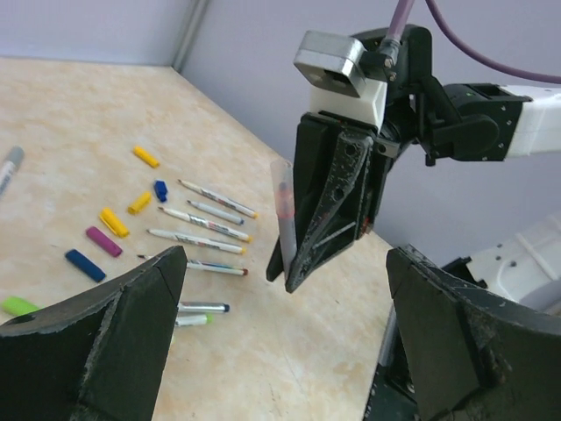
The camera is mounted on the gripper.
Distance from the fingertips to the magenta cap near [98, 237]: 11 inches.
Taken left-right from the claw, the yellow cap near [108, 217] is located 8 inches left.
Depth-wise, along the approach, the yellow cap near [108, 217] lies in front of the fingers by 6 inches.
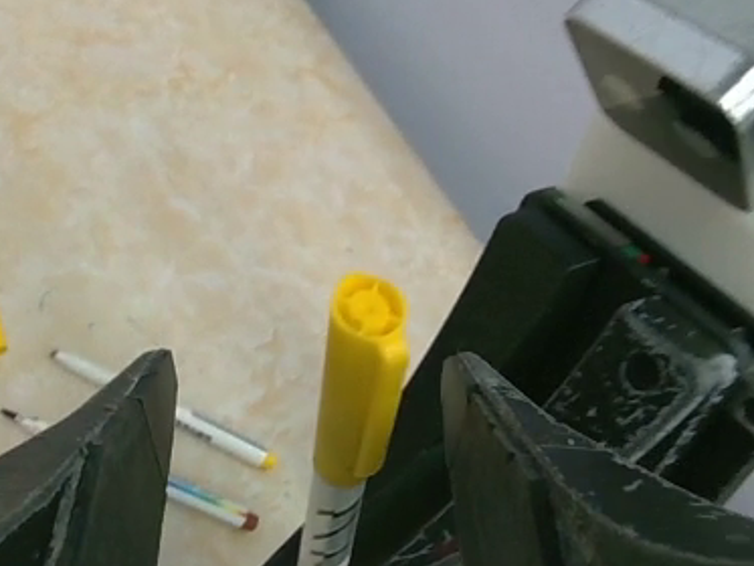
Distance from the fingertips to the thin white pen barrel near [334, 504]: 1 inch.
